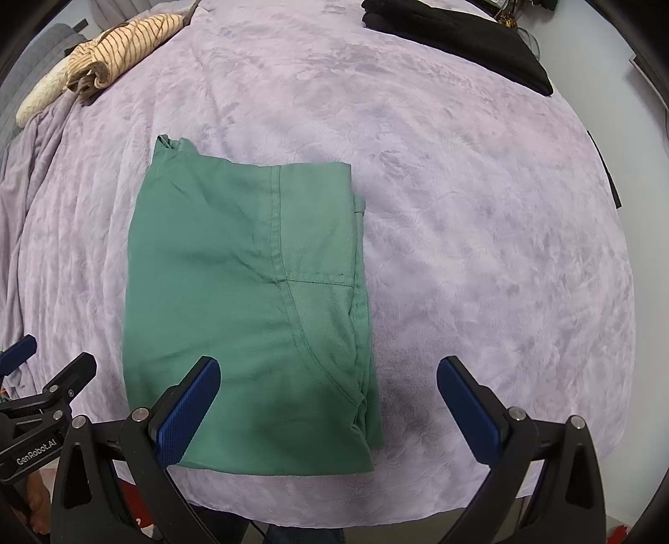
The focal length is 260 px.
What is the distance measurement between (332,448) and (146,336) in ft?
0.601

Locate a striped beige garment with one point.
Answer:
(117, 45)

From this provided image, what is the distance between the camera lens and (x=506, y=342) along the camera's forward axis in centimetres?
21.1

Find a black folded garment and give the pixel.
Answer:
(455, 37)

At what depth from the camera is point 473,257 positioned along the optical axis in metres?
0.229

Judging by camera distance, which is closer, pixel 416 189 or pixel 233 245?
pixel 233 245

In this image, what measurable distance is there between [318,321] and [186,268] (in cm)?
11.7

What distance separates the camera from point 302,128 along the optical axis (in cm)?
25.4

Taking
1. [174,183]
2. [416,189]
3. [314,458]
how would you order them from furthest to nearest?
[416,189] → [174,183] → [314,458]

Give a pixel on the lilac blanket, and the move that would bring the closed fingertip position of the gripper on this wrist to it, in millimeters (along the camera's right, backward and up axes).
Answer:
(480, 234), offset (158, -102, 89)

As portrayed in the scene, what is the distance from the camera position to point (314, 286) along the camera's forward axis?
192 millimetres

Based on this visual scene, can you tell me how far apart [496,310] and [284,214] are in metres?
0.221

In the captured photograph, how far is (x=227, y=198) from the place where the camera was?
202 millimetres

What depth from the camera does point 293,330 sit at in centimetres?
18.6

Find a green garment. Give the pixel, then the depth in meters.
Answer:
(247,301), 0.185 meters

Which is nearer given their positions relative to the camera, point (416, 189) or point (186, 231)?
point (186, 231)

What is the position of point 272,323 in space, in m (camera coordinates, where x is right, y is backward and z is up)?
(-0.041, -0.186, -0.029)

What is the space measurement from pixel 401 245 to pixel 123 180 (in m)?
0.379

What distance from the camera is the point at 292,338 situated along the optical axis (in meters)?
0.185

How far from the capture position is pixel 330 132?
0.251 m

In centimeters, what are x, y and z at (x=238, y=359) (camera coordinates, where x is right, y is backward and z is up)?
(-6.9, -18.2, -5.7)
